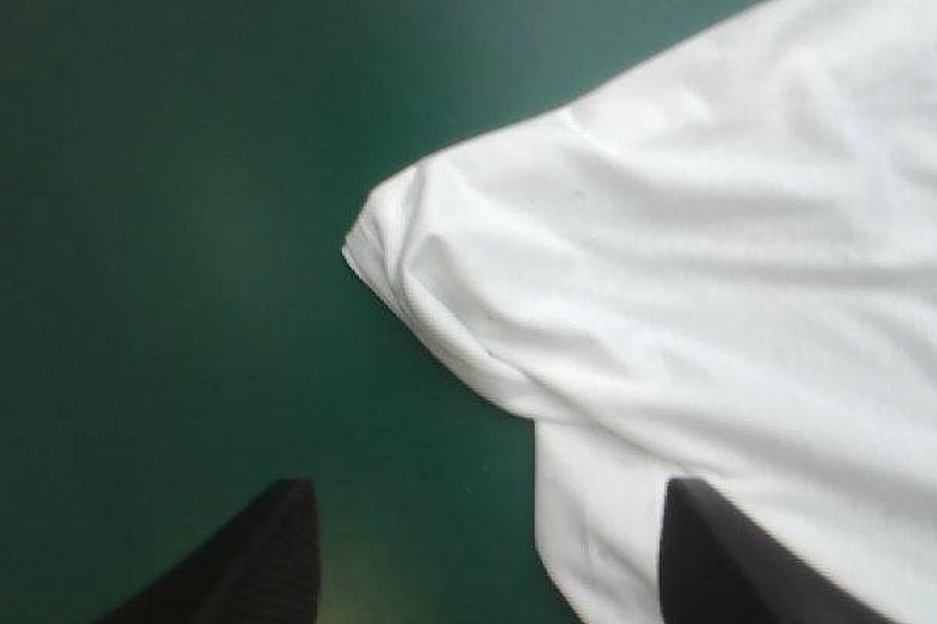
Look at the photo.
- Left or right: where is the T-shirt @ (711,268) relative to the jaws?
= right
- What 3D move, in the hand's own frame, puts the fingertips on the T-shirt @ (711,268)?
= right 10.2 centimeters, then down 2.4 centimeters, then forward 23.3 centimeters
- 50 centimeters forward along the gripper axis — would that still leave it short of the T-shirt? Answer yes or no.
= no
